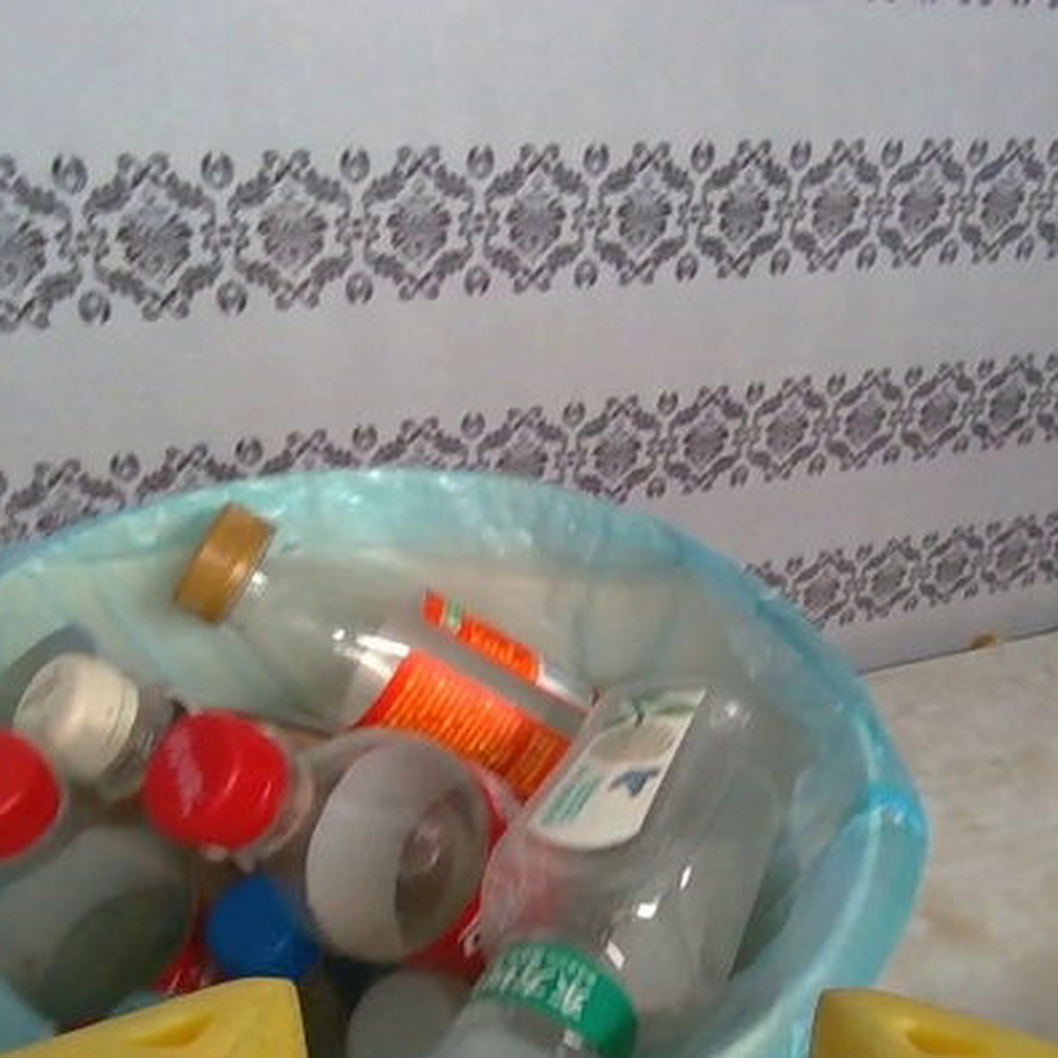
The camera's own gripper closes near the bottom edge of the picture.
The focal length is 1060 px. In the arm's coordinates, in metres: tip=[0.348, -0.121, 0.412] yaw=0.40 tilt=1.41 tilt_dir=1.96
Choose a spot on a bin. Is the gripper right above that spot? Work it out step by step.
Bin: at (863, 804)
Going straight down, the gripper lands: below the image
Gap right in the image ≈ 0.085 m
Gap up in the image ≈ 0.138 m
Image right, in the arm's axes = (cos(yaw), sin(yaw)) = (cos(0.40), sin(0.40)) = (0.921, 0.389)
Image up, in the arm's axes = (-sin(yaw), cos(yaw)) = (-0.389, 0.921)
Move = gap right × image right + gap up × image up = 0.085 × (0.921, 0.389) + 0.138 × (-0.389, 0.921) = (0.025, 0.160) m
Goal = tip + move = (0.348, -0.121) + (0.025, 0.160) = (0.373, 0.039) m
Length of the move = √(0.025² + 0.160²) = 0.162 m
Lined up (within 0.02 m)? 0.162 ≥ 0.02, so no
